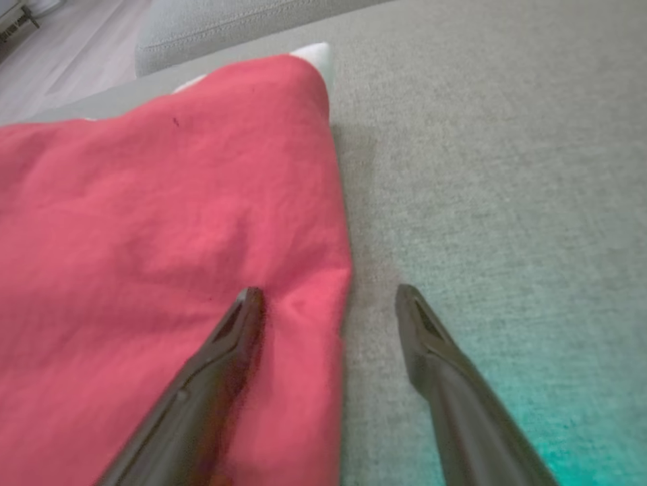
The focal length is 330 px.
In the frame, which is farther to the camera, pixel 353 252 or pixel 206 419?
pixel 353 252

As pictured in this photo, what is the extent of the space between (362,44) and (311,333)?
0.579ft

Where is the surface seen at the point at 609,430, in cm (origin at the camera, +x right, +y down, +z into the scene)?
(6.5, 4.2, 6.9)

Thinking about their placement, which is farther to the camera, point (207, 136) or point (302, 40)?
point (302, 40)

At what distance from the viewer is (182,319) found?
0.096 meters

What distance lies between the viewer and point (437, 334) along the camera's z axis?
8.2 centimetres

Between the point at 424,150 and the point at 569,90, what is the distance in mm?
64

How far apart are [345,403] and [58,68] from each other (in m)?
2.157

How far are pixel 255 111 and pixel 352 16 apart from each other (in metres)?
0.170

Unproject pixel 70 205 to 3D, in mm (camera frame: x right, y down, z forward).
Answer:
(-84, -12, 110)

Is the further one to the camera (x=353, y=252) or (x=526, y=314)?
(x=353, y=252)

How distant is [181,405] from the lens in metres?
0.066

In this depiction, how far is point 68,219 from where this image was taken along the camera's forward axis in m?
0.107

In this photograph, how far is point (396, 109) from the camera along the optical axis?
0.149m

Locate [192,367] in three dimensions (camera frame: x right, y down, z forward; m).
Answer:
(-0.031, 0.029, 0.076)

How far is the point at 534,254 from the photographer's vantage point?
96 mm

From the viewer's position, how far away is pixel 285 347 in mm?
91

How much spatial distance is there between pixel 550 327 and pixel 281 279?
0.075m

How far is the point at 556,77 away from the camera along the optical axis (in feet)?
0.460

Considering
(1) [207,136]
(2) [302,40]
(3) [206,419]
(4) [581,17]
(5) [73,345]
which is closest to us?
(3) [206,419]

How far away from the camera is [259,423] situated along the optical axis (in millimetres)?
79

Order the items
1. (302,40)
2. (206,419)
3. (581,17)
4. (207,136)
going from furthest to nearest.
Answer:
(302,40) > (581,17) > (207,136) > (206,419)
